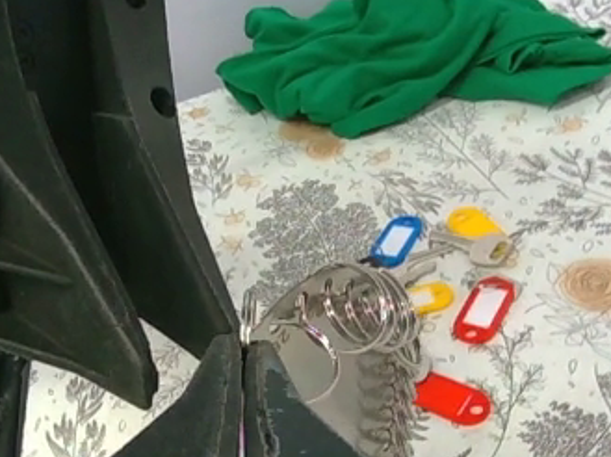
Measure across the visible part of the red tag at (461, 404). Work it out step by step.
Actual span ~ 3.8 cm
Opposite edges: (416, 386), (488, 415)
Span in the image = sqrt((488 - 416)**2 + (415 - 386)**2) = 78 px
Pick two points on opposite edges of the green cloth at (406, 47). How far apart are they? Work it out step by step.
Actual span ~ 27.2 cm
Opposite edges: (222, 77), (571, 21)
Span in the image = sqrt((571 - 222)**2 + (77 - 21)**2) = 353 px
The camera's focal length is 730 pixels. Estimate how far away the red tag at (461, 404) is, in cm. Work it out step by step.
Depth = focal length * actual span / span in the image = 730 * 3.8 / 78 = 35.6 cm
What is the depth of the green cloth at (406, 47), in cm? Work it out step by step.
Depth = focal length * actual span / span in the image = 730 * 27.2 / 353 = 56.2 cm
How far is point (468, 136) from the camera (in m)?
0.523
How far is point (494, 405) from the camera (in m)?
0.351
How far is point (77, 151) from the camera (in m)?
0.215
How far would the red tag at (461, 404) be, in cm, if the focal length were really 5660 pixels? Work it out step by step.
Depth = focal length * actual span / span in the image = 5660 * 3.8 / 78 = 275.7 cm
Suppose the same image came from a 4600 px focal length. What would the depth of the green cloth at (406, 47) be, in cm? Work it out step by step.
Depth = focal length * actual span / span in the image = 4600 * 27.2 / 353 = 354.4 cm
